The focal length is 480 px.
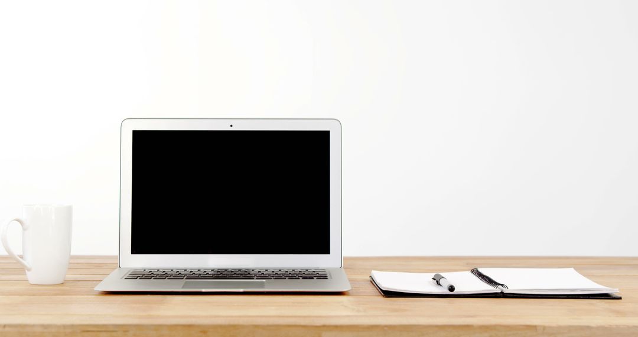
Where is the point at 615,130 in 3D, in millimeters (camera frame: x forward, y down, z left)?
(1800, -140, -1108)

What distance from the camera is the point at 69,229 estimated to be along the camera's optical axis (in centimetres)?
89

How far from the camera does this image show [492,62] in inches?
70.2

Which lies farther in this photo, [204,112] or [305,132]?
[204,112]

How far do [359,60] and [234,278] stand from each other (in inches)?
43.9

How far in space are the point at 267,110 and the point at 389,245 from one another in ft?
2.21

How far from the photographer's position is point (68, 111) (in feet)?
5.68

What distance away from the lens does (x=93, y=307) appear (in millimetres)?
719

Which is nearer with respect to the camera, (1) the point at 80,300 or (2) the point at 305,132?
(1) the point at 80,300

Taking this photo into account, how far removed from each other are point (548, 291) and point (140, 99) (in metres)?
1.46

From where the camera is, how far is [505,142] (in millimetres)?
1790

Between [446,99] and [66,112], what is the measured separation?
4.54ft

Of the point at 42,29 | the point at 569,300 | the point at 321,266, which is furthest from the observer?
the point at 42,29

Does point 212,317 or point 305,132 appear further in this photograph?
point 305,132

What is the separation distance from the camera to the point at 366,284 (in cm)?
89

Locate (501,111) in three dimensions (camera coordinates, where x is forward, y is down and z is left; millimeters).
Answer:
(1785, -211, -676)

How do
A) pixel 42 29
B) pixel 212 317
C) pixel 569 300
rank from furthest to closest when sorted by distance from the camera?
pixel 42 29, pixel 569 300, pixel 212 317

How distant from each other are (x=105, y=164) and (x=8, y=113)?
0.38m

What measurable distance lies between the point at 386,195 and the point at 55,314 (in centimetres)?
127

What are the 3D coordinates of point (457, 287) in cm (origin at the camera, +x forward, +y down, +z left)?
(83, 20, -24)

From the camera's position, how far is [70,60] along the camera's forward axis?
1729 mm

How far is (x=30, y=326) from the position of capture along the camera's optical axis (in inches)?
25.4

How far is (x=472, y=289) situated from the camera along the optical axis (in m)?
0.81
